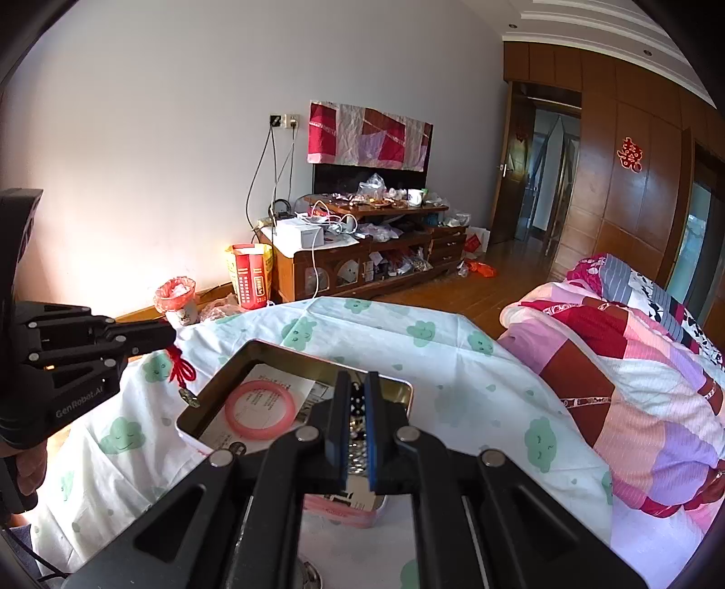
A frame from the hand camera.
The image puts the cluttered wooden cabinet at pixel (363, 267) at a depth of 1.5 m.
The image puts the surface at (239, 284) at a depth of 1.4 m.
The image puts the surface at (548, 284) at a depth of 0.9 m.
